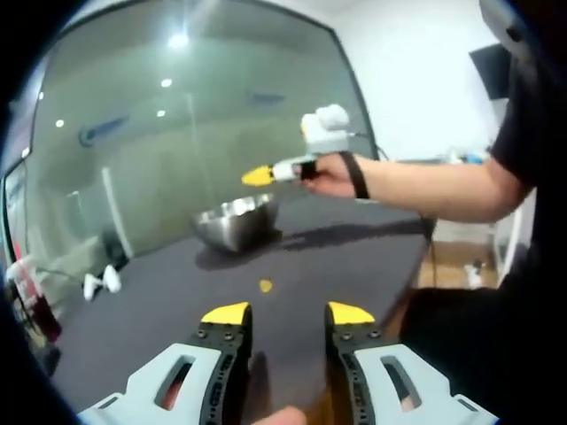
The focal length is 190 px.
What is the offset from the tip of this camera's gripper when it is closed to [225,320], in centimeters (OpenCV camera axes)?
(-3.1, 0.6, -3.9)

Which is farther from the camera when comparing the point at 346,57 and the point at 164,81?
the point at 346,57

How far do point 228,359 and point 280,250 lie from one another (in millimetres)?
285

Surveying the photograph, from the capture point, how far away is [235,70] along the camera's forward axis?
0.72m

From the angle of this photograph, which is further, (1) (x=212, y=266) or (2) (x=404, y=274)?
(1) (x=212, y=266)

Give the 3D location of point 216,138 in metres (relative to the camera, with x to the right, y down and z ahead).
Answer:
(-0.314, -0.332, 0.726)

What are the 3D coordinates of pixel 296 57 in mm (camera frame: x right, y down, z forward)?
(50, -1059, 937)

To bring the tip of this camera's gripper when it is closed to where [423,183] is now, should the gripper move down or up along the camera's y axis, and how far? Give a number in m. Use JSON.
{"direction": "up", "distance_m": 0.095}

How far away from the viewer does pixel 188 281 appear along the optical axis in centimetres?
29.3

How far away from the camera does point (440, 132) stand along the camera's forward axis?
3.277 ft

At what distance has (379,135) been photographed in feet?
4.66

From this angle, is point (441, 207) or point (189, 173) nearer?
point (441, 207)

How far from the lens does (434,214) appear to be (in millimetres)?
224

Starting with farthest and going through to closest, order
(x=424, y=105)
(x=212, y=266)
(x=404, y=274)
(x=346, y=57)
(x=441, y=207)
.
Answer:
(x=346, y=57)
(x=424, y=105)
(x=212, y=266)
(x=441, y=207)
(x=404, y=274)

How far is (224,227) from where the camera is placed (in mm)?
304

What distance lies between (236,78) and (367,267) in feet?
3.23

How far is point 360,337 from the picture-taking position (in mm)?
65

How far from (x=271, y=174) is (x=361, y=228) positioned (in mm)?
192

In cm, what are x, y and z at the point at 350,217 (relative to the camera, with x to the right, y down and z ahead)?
(14.0, 0.5, 41.4)

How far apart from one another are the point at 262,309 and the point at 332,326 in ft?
0.44

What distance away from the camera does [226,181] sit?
0.77 meters

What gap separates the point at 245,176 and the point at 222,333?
27.8 cm

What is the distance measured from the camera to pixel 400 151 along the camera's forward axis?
4.374ft

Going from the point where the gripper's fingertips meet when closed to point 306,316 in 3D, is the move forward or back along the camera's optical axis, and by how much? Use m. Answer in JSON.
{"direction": "forward", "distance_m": 0.043}

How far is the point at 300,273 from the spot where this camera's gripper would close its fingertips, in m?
0.13

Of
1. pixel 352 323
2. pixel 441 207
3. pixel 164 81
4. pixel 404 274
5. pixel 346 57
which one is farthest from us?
pixel 346 57

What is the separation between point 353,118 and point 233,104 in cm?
97.6
